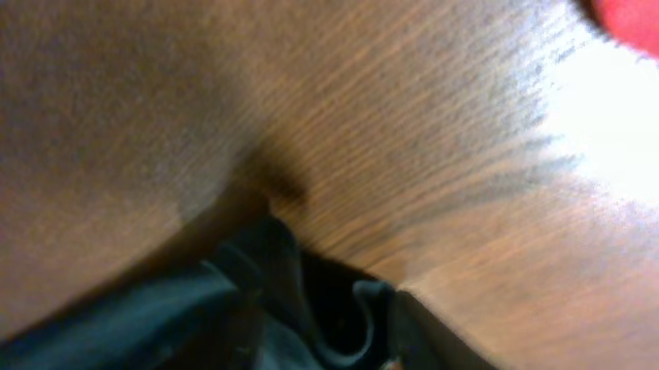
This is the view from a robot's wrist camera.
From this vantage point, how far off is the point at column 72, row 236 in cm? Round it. 14 centimetres
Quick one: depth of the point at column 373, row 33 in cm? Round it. 9 centimetres
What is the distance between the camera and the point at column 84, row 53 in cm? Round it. 9 centimetres
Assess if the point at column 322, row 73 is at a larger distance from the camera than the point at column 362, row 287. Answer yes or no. No
